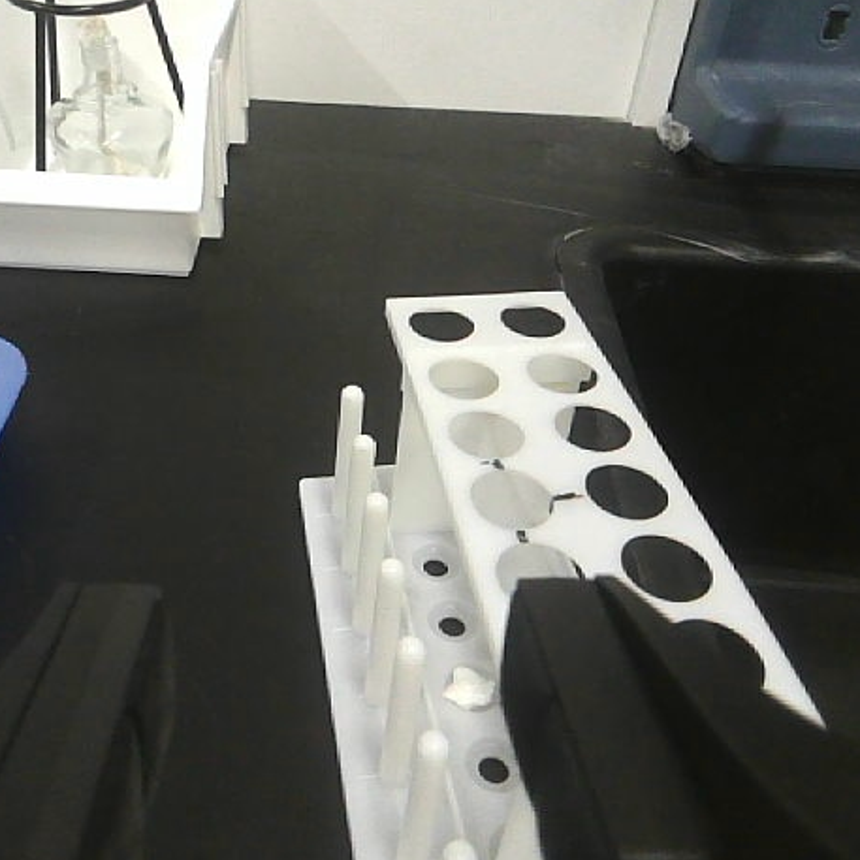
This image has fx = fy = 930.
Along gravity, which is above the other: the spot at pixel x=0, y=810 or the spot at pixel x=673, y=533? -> the spot at pixel x=0, y=810
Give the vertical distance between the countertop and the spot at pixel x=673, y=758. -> 0.205 metres
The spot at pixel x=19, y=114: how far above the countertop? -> 0.038 metres
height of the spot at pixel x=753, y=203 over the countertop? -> 0.000 metres
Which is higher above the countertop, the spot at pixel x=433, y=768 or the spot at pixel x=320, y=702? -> the spot at pixel x=433, y=768
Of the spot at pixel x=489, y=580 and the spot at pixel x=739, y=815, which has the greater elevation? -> the spot at pixel x=739, y=815
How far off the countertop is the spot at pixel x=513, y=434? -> 0.094 metres
